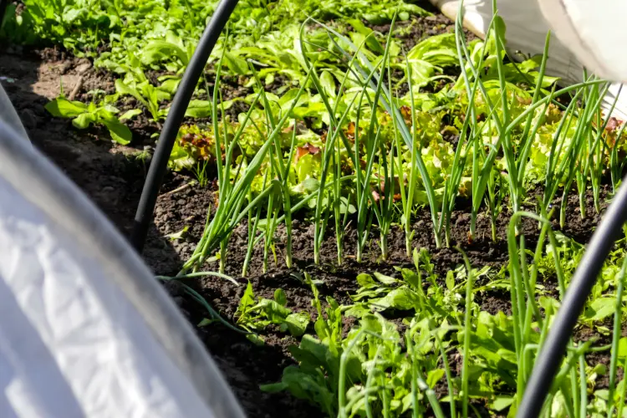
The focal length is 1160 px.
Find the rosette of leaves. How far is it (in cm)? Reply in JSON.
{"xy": [192, 147], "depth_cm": 212.6}
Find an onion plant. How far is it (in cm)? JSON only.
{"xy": [394, 112], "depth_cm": 169.9}
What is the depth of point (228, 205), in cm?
167.7
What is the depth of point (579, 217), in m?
1.95
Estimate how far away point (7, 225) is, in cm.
112.6
